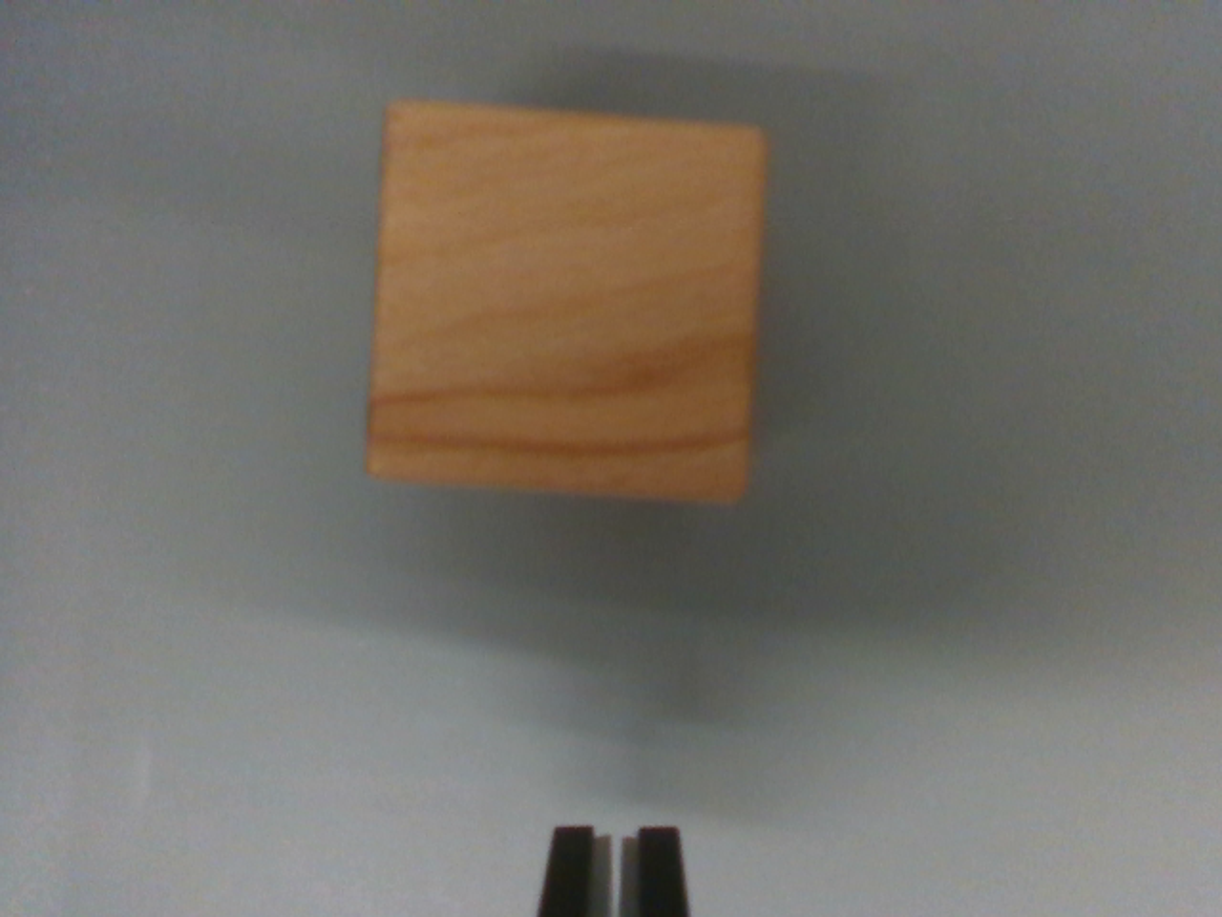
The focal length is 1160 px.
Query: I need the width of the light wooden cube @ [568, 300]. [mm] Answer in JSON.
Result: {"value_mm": 44}
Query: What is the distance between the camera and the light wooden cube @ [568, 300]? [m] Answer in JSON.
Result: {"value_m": 0.134}
